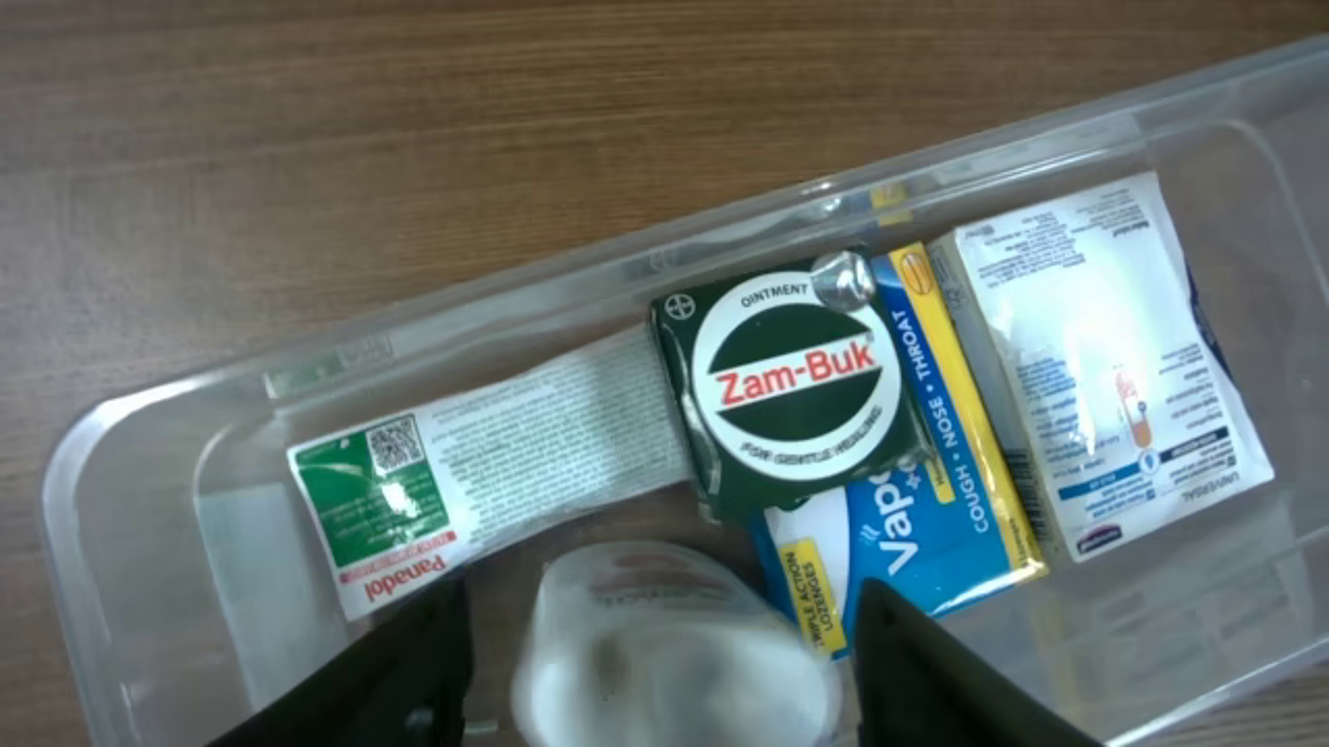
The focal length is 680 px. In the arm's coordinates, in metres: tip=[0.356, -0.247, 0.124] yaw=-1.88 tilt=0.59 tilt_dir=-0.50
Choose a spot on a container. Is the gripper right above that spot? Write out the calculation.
Container: pixel (1184, 621)
Where the gripper would land: (614, 523)
Gap right in the picture ≈ 0.214 m
Gap up in the picture ≈ -0.039 m
Picture right, in the arm's axes = (cos(yaw), sin(yaw)) = (cos(-1.88), sin(-1.88)) = (-0.304, -0.953)
Picture up, in the arm's axes = (-sin(yaw), cos(yaw)) = (0.953, -0.304)
Move = gap right × picture right + gap up × picture up = 0.214 × (-0.304, -0.953) + (-0.039) × (0.953, -0.304) = (-0.102, -0.192) m
Goal = tip + move = (0.356, -0.247) + (-0.102, -0.192) = (0.254, -0.439) m
Length of the move = √((-0.102)² + (-0.192)²) = 0.217 m
Lined up (within 0.02 m)? 0.217 ≥ 0.02, so no
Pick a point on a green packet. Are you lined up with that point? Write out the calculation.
Green packet: pixel (796, 403)
Where the gripper would land: (614, 523)
Gap right in the picture ≈ 0.042 m
Gap up in the picture ≈ 0.036 m
Picture right, in the arm's axes = (cos(yaw), sin(yaw)) = (cos(-1.88), sin(-1.88)) = (-0.304, -0.953)
Picture up, in the arm's axes = (-sin(yaw), cos(yaw)) = (0.953, -0.304)
Move = gap right × picture right + gap up × picture up = 0.042 × (-0.304, -0.953) + 0.036 × (0.953, -0.304) = (0.022, -0.051) m
Goal = tip + move = (0.356, -0.247) + (0.022, -0.051) = (0.378, -0.298) m
Length of the move = √(0.022² + (-0.051)²) = 0.056 m
Lined up (within 0.02 m)? 0.056 ≥ 0.02, so no
